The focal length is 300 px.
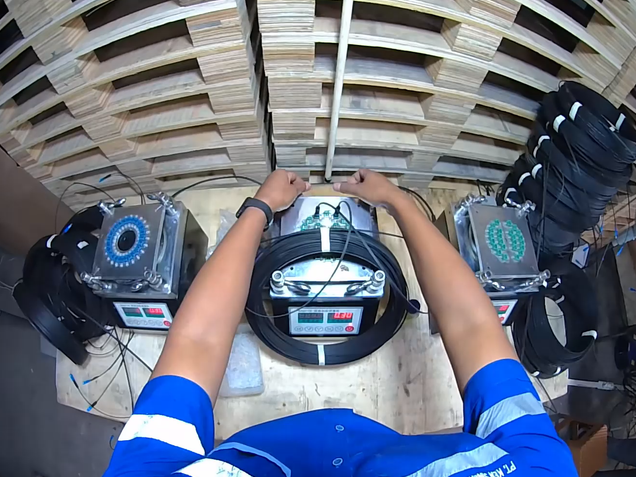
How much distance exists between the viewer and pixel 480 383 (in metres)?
0.25

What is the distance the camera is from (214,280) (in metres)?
0.35

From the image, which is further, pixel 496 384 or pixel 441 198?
pixel 441 198

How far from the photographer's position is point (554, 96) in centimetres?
53.7

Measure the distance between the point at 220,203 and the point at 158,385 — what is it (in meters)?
0.71

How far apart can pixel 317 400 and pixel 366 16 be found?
101.4 cm

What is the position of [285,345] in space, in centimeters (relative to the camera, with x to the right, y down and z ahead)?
(-6.7, 22.6, 60.0)

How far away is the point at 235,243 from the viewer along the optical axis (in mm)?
397

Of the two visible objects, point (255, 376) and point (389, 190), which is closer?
point (389, 190)

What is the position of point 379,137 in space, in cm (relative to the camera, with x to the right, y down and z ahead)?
(19.8, -32.8, 91.2)

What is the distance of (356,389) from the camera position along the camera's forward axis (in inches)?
27.26

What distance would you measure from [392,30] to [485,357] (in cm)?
71.9

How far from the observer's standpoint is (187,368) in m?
0.26

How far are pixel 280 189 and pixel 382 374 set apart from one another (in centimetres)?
53.2

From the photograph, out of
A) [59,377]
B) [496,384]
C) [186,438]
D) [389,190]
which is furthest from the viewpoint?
[59,377]

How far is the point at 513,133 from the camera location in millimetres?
812

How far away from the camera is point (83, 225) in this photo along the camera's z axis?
0.74 m

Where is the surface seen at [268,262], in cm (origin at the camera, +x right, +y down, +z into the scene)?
(-8.6, 4.2, 50.9)

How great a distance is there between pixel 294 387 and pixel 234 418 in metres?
0.18

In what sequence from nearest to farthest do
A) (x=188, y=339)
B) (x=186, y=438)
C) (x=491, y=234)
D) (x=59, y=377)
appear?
(x=186, y=438)
(x=188, y=339)
(x=491, y=234)
(x=59, y=377)

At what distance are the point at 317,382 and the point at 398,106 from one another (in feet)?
2.65

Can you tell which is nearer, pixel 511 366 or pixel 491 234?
pixel 511 366

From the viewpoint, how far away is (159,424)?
0.20 meters
